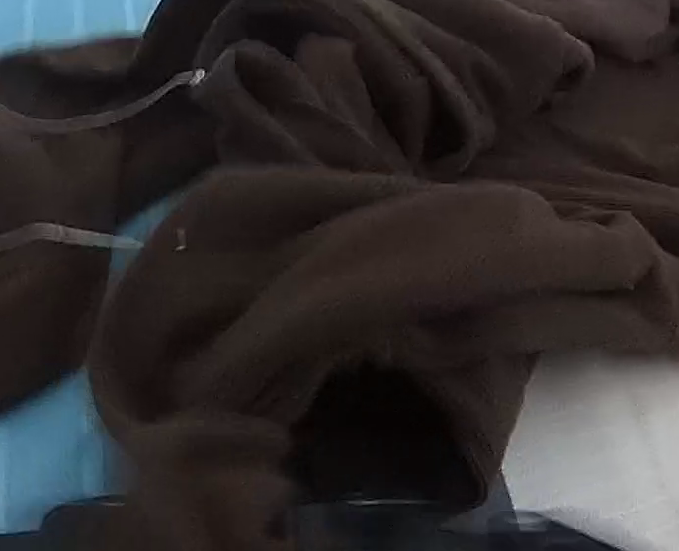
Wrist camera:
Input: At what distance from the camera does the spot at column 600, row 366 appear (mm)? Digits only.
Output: 203
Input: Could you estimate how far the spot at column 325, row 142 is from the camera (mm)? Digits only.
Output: 178
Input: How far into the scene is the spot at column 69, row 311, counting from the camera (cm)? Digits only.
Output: 18.3
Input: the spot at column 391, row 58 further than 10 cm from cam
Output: Yep
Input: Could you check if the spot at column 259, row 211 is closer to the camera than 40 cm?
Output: Yep
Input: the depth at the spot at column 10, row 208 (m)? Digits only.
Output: 0.188
